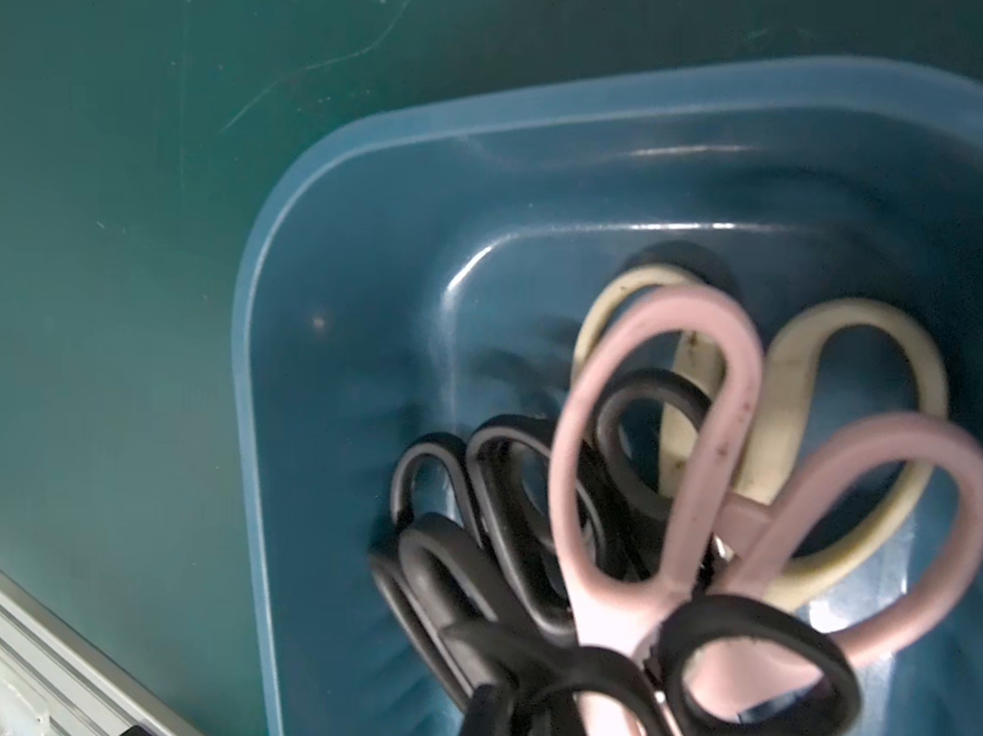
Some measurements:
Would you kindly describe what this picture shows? A blue bin on a green surface holds several pairs of scissors with pink, cream and black handles.
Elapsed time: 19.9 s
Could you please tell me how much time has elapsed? The elapsed time is 19.9 seconds.
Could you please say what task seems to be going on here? It looks like scissors are being picked from or placed into a bin.
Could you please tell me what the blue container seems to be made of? Smooth, shiny plastic
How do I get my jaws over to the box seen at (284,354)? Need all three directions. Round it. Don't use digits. Left: five centimetres, then up: three centimetres, then forward: seven centimetres
